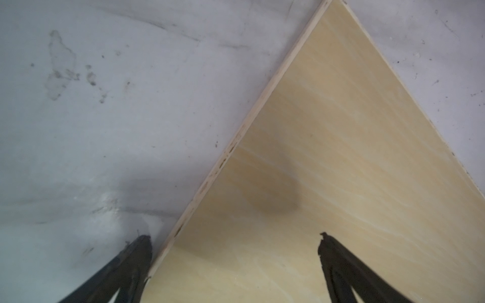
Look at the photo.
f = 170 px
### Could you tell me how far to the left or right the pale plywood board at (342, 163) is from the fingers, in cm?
Maybe 7.6 cm right.

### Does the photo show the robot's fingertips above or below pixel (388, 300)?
The robot's fingertips appear above pixel (388, 300) in the photo.

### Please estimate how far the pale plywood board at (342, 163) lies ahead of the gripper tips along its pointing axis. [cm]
Still 4.5 cm.

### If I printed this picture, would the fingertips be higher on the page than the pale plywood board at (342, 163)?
No.

